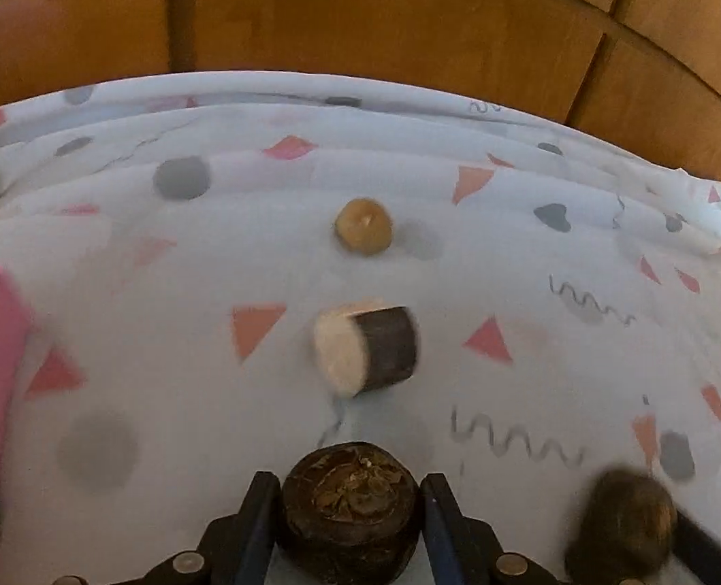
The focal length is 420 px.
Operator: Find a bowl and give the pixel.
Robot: Not found.
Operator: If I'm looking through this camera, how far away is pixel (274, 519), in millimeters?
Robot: 96
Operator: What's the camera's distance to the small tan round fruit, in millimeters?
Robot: 194
